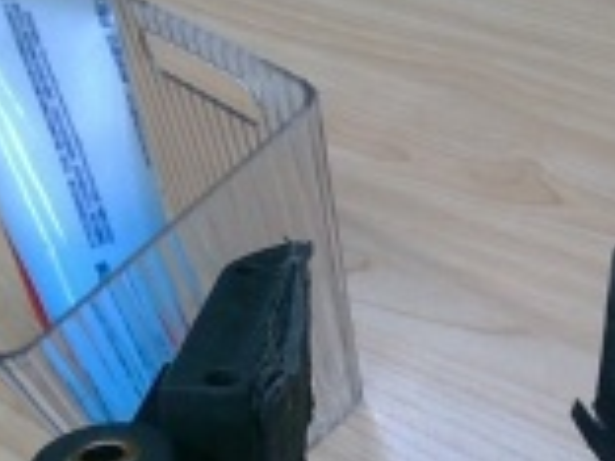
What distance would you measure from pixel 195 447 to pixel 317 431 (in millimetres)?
193

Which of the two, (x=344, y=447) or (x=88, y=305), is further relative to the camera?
(x=344, y=447)

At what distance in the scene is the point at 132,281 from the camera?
0.586ft

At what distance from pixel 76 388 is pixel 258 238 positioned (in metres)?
0.051

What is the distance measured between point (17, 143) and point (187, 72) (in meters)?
0.048

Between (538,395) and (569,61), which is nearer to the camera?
(538,395)

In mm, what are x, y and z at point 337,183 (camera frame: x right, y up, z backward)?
(13, 19, -351)

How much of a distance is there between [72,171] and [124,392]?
2.64 inches

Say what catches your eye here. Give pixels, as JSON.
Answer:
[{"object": "clear plastic box", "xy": [226, 187]}]

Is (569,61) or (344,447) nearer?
(344,447)

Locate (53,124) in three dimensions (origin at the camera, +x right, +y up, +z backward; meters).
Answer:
(-0.065, 0.027, -0.232)

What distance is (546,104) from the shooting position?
0.361m

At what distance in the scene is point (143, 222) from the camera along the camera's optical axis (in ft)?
0.775

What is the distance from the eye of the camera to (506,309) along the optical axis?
287 mm

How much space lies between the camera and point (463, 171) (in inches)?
13.45

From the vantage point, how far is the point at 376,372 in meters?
0.280

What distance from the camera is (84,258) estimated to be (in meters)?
0.227

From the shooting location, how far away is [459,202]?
1.077 ft
